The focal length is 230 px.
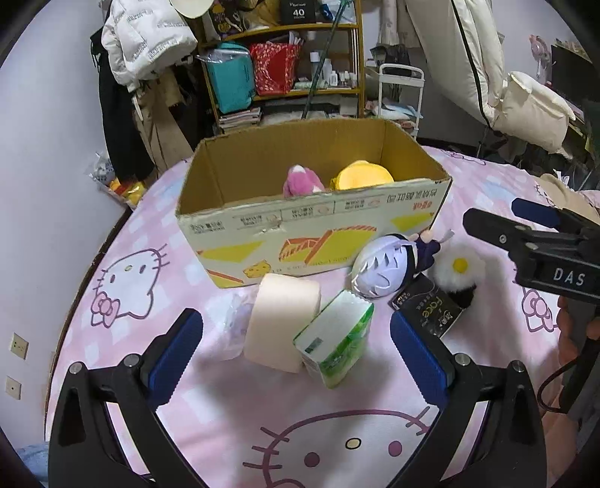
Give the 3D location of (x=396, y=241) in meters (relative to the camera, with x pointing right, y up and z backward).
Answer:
(0.085, 0.002, -0.185)

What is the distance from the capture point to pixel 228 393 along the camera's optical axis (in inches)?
6.79

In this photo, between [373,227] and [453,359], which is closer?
[453,359]

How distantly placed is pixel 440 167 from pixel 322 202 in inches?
5.21

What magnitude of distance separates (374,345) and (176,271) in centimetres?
24.2

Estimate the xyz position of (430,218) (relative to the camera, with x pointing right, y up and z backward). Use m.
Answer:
(0.140, 0.027, -0.213)

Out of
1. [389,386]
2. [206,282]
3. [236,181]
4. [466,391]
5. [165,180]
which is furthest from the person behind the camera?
[165,180]

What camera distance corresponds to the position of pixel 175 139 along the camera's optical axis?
0.885m

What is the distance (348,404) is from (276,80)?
107.3 centimetres

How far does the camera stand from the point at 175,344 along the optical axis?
7.6cm

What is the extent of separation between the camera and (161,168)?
939 mm

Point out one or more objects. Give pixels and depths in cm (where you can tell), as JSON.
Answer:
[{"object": "wall", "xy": [45, 149]}, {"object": "fluffy white flower plush", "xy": [459, 268], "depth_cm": 19.2}, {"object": "white-haired doll", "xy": [386, 262], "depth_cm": 17.9}, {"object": "pink plush", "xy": [302, 182], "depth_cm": 25.4}, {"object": "open cardboard box", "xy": [262, 225], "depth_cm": 17.4}, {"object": "yellow plush", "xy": [362, 174], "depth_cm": 27.6}]

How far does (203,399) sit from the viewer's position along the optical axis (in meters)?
0.167

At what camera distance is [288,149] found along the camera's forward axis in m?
0.277

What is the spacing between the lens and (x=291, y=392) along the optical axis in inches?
6.74

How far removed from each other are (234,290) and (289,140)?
18.9 cm

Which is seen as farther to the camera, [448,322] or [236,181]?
[236,181]

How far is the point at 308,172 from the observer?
10.73 inches
